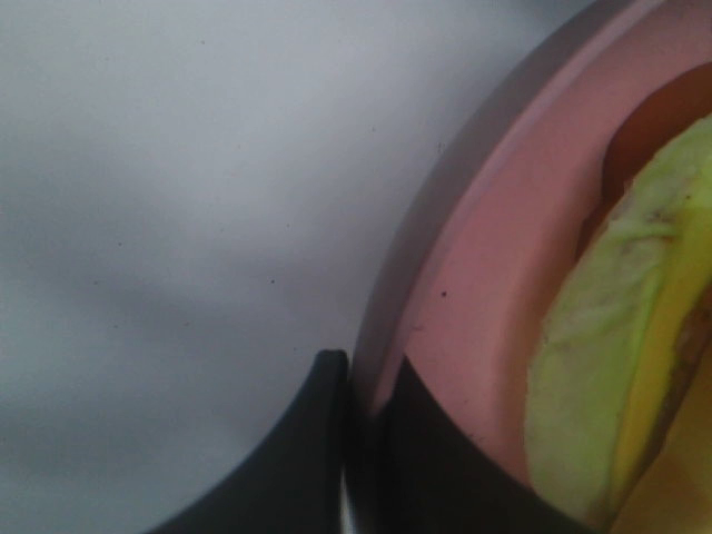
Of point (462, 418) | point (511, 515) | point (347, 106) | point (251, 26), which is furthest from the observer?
point (347, 106)

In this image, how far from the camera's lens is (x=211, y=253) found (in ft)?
0.643

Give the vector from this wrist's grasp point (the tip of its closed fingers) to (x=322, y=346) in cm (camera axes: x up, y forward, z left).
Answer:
(-1.0, 10.6, 1.4)

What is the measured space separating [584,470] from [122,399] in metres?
0.156

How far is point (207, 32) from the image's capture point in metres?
0.174

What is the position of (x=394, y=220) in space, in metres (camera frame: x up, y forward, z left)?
(0.010, 0.221, -0.016)

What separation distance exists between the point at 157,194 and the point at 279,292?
0.189 feet

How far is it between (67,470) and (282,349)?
8.6 cm

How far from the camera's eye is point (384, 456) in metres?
0.090

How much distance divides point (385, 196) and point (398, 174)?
0.010 m

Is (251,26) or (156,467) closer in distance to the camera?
(251,26)

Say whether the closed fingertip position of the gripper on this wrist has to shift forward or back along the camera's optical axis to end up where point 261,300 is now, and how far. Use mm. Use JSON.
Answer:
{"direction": "forward", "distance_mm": 89}

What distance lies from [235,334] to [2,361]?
74mm

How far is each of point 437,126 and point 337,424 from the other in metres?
0.151

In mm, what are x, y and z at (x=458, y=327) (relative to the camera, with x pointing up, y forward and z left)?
(-17, 115, -21)

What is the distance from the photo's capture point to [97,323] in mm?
188

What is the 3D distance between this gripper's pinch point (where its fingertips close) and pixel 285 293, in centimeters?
9.7

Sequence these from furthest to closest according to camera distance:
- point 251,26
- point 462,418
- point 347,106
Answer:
point 347,106, point 251,26, point 462,418

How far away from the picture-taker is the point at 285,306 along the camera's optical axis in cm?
21.4

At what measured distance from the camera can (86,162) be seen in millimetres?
172

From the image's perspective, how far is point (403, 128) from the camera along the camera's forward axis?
0.211 meters

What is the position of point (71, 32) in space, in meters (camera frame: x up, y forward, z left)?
(0.061, 0.161, 0.081)

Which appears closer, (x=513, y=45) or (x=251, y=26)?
(x=251, y=26)

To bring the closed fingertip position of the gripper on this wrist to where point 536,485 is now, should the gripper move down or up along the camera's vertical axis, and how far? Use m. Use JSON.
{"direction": "down", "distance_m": 0.021}

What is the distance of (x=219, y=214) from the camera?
7.58 inches

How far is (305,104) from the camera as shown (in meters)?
0.193
